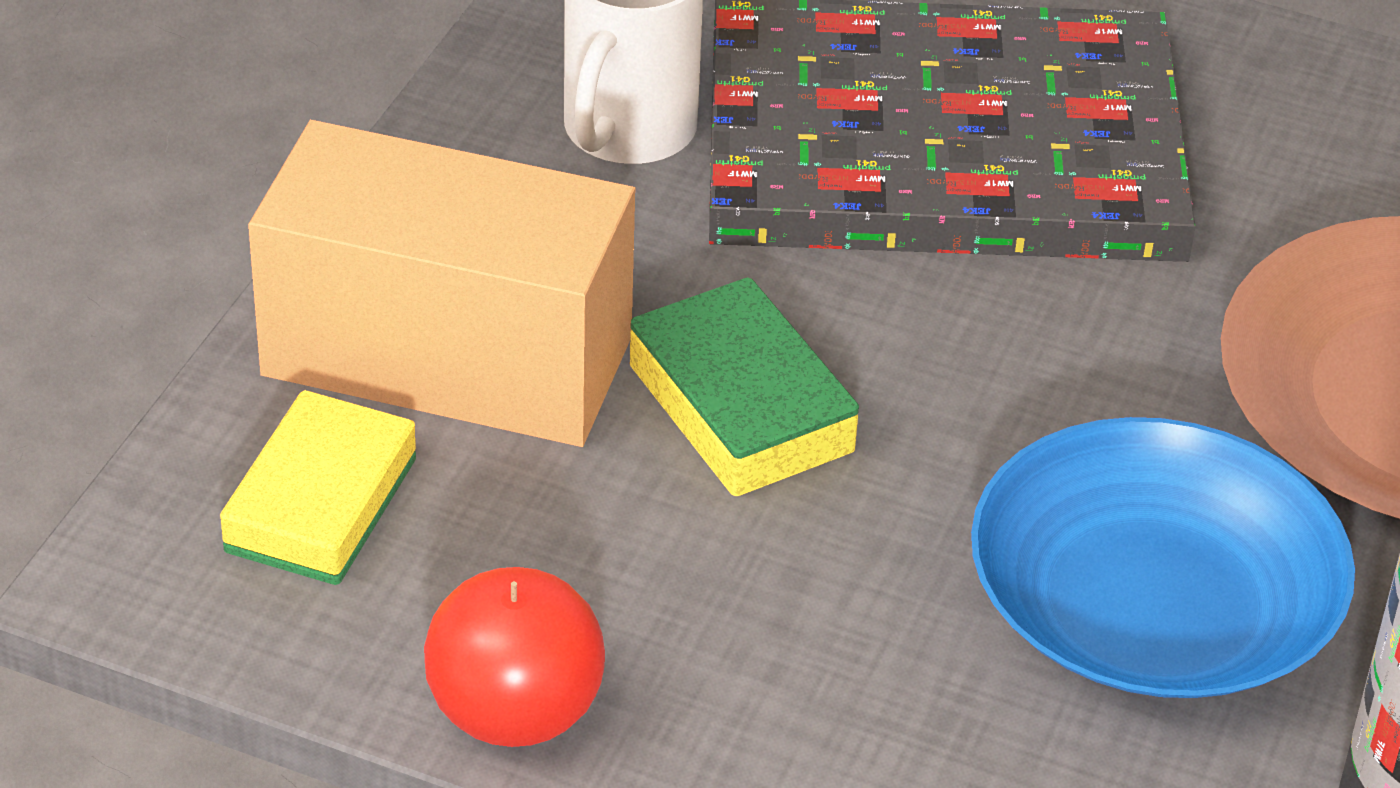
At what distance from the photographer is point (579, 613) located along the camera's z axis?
1423mm

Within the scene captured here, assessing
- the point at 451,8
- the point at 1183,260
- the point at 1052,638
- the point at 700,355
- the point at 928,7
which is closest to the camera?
the point at 1052,638

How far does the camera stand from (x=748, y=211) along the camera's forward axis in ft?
5.512

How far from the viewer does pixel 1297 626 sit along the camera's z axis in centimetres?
149.6

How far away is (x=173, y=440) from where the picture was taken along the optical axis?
1580mm

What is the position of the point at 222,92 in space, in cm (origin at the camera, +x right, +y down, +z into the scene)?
(-41.5, -26.2, 285.9)

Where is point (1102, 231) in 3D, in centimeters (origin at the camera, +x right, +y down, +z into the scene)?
(20.6, -8.3, 168.5)

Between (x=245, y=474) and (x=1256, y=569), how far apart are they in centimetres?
47.8

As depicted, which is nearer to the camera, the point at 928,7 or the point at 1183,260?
the point at 1183,260

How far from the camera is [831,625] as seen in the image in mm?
1508

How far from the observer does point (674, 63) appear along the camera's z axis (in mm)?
1705

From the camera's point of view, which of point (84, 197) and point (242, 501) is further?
point (84, 197)

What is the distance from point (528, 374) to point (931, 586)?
0.216 m

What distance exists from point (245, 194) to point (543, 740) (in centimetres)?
140.3

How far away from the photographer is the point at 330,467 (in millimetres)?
1534

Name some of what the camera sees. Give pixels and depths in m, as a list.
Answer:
- sponge [319,487]: 1.524 m
- bowl [1162,557]: 1.541 m

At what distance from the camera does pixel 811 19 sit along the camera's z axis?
1.795 m

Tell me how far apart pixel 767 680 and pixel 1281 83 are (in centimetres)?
53.0
